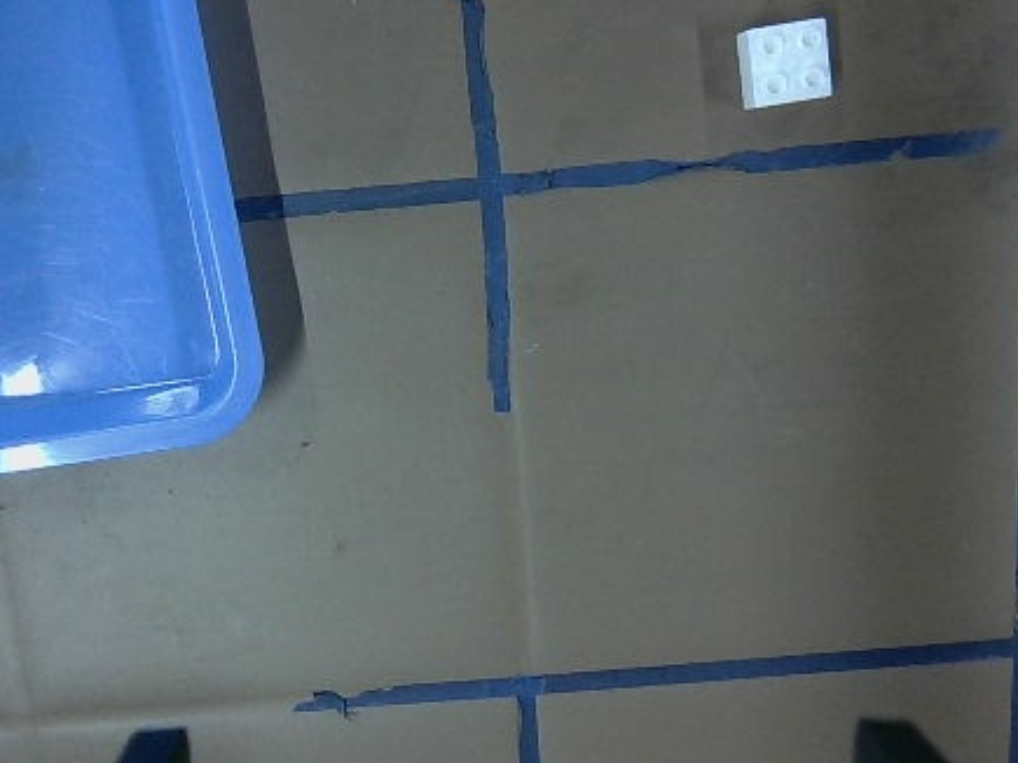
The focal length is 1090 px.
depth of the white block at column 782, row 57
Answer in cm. I'd estimate 44.4 cm.
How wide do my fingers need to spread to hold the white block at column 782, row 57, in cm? Just about 3.5 cm.
